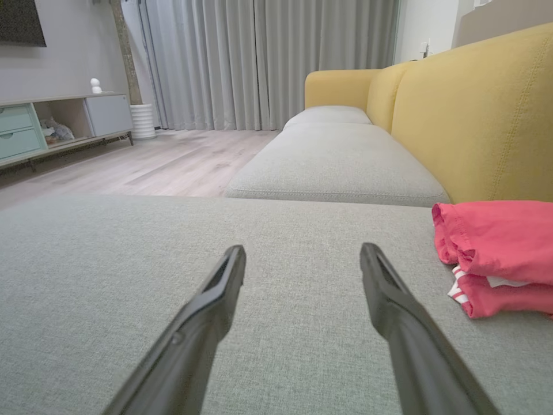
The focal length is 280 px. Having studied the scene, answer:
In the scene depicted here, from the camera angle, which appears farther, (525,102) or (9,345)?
(525,102)

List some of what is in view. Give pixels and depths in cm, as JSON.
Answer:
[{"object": "low TV cabinet", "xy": [16, 130], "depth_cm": 195.4}, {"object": "garment", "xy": [546, 260], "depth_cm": 20.5}]

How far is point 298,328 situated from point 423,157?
880mm

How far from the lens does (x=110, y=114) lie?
109.18 inches

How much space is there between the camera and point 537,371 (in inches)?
6.80

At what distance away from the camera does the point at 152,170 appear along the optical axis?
2.195m

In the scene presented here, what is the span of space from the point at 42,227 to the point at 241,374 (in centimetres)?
39.7

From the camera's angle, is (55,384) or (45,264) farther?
(45,264)

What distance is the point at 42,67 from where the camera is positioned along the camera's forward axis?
246.5cm

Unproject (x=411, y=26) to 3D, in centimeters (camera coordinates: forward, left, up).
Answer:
(250.7, -119.0, 159.9)

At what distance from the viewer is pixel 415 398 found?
56 mm

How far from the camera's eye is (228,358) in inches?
7.95

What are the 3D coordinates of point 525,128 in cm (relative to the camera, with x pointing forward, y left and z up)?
(48.3, -45.0, 14.6)

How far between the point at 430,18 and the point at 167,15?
304.6 cm

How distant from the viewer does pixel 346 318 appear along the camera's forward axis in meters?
0.225

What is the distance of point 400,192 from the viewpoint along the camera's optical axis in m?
0.621

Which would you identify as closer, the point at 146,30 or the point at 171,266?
the point at 171,266

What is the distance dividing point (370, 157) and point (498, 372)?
2.225 feet
